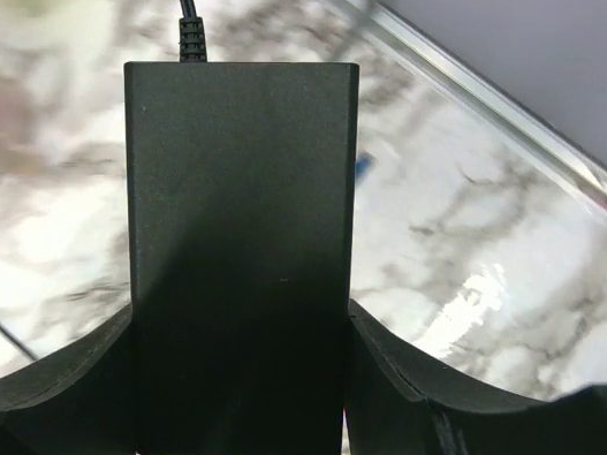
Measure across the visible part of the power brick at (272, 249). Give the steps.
Actual size ≈ 5.9 cm
Endpoints: (130, 246), (351, 252)
Apparent size = sqrt((351 - 130)^2 + (252 - 246)^2) = 221 px
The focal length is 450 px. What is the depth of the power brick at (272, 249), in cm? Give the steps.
Depth = focal length * actual size / apparent size = 450 * 5.9 / 221 = 12.0 cm
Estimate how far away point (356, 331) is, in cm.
11.6
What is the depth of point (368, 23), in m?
0.337
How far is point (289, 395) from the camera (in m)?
0.123
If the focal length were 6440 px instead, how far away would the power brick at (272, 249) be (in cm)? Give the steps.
Depth = focal length * actual size / apparent size = 6440 * 5.9 / 221 = 171.9 cm
